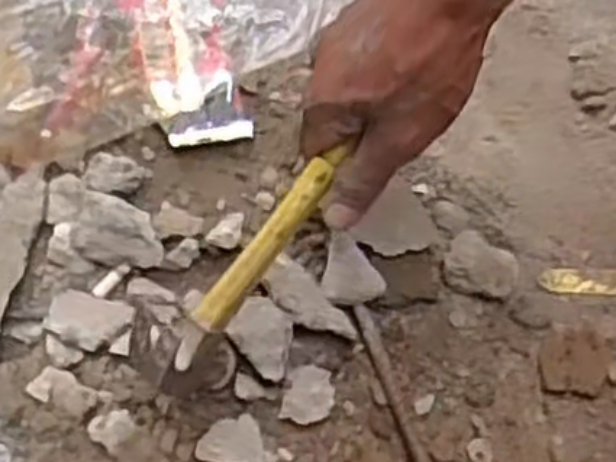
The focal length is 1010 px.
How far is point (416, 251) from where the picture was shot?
0.580 meters

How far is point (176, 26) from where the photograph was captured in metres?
0.615

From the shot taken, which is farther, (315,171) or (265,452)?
(265,452)

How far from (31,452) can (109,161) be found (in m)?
0.172

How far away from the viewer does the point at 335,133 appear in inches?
19.22

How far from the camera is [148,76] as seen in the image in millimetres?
608

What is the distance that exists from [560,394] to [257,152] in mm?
231

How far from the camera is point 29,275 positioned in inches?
23.47

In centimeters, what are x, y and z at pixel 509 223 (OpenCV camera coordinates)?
(12.1, -0.4, 60.1)

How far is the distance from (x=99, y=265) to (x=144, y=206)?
46 millimetres

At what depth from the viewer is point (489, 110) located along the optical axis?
0.624 meters

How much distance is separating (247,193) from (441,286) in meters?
0.130

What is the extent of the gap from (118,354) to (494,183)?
0.244 m

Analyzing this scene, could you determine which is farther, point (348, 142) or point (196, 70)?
point (196, 70)

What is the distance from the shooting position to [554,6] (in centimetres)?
62.7

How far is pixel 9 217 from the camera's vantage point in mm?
586

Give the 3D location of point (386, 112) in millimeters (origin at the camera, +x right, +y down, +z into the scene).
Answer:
(36, -54, 464)

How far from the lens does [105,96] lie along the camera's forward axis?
23.80 inches

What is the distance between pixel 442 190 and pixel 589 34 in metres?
0.137

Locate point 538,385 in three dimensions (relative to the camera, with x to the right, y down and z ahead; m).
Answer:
(0.134, 0.090, 0.578)
